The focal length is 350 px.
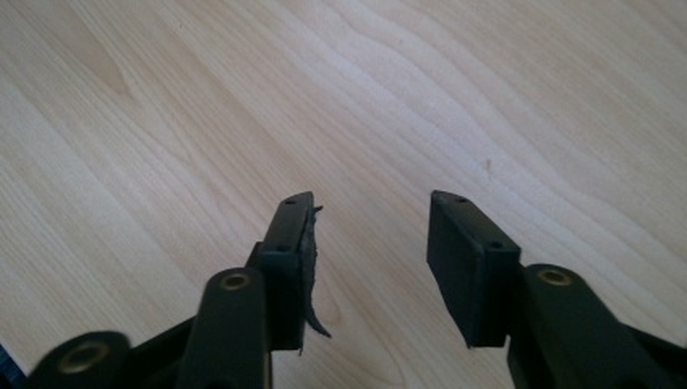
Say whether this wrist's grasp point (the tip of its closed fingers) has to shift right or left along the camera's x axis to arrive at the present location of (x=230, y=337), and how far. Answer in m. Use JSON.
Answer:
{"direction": "left", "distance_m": 0.026}

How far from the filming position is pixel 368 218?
0.165m

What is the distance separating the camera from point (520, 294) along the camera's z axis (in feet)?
0.224

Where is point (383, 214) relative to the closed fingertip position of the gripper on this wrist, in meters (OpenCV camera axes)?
(0.010, 0.003, 0.053)

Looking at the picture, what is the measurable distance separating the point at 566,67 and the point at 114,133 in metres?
0.228

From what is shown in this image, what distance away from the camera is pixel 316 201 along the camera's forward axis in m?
0.167

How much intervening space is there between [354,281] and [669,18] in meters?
0.204

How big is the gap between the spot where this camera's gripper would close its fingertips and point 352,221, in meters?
0.053

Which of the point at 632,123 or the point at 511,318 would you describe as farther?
the point at 632,123

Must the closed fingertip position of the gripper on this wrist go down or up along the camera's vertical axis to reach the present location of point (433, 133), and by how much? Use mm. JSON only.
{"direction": "up", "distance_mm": 36}

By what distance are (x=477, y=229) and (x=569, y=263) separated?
0.372 ft

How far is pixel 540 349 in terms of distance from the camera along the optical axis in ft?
0.194

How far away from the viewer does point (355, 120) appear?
17.3cm

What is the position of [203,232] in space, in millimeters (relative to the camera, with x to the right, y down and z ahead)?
(-66, 18, 166)

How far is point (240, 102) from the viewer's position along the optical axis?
17.6 centimetres

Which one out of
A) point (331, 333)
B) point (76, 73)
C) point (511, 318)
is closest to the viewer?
point (511, 318)

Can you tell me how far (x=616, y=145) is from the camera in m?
0.168

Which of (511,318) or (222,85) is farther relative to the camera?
(222,85)

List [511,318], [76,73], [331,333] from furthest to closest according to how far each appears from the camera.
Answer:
[76,73] > [331,333] > [511,318]

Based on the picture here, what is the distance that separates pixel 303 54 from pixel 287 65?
0.010m

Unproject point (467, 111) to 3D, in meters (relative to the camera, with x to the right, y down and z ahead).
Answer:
(0.061, -0.041, 0.172)

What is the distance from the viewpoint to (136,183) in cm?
17.1

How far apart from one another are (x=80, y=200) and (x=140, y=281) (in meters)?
0.051

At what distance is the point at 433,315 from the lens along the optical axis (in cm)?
15.8

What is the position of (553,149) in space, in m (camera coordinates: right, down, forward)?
(0.101, -0.021, 0.168)

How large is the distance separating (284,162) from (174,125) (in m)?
0.059

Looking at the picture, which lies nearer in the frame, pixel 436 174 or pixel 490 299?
pixel 490 299
